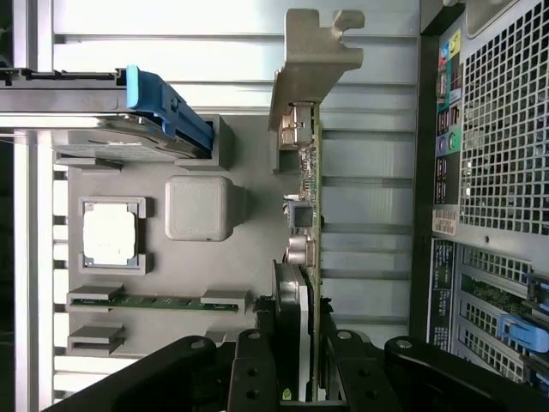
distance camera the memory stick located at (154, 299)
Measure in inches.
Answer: 11.1
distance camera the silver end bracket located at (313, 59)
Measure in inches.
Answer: 4.3
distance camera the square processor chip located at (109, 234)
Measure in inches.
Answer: 10.9
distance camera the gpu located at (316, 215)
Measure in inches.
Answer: 5.4
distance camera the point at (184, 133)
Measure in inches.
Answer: 7.4
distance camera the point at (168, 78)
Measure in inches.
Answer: 11.6
